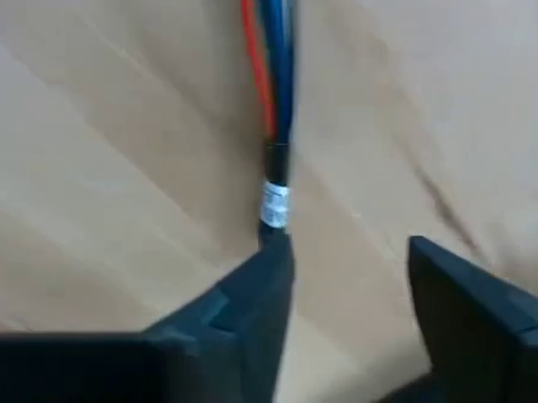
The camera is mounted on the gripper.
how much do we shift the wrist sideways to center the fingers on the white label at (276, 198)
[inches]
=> Roughly 1.0 inches left for the white label at (276, 198).
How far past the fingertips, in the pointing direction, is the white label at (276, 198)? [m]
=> The white label at (276, 198) is 0.038 metres ahead.
